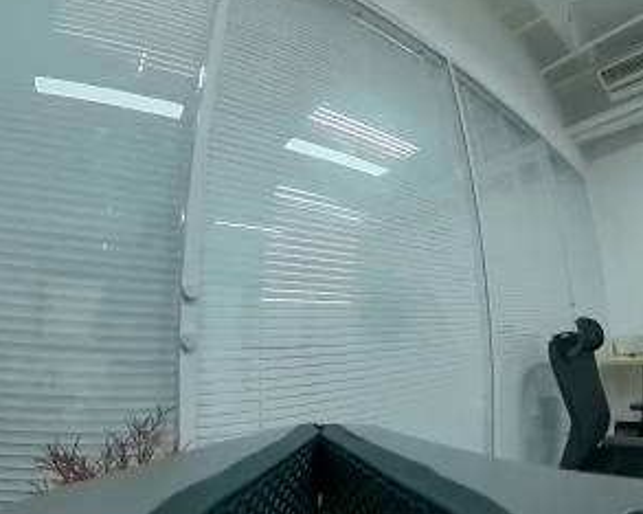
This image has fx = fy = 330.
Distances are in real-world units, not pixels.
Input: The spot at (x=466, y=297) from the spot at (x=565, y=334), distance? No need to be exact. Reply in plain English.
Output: Measured point to point, the spot at (x=466, y=297) and the spot at (x=565, y=334) are 66 cm apart.
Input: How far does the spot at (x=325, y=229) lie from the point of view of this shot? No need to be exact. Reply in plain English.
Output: The depth of the spot at (x=325, y=229) is 85 cm.
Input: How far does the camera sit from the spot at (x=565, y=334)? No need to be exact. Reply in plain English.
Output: From the viewpoint of this photo, the spot at (x=565, y=334) is 131 cm away.
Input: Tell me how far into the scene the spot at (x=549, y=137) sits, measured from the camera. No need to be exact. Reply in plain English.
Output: Looking through the camera, the spot at (x=549, y=137) is about 219 cm away.
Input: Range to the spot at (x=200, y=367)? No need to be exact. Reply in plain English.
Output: From the lens, the spot at (x=200, y=367) is about 61 cm away.
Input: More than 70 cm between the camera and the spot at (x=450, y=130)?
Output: Yes
